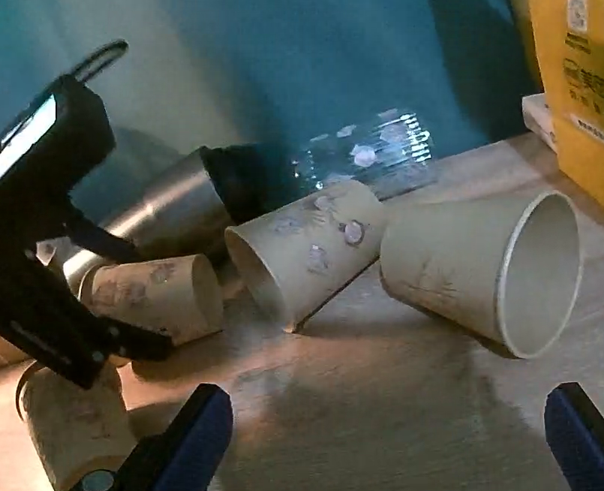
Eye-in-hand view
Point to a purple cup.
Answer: No purple cup in this image
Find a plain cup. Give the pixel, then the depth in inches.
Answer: (485, 273), 6.5 inches
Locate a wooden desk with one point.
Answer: (395, 483)
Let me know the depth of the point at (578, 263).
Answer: Approx. 7.6 inches
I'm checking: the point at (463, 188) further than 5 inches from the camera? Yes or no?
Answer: Yes
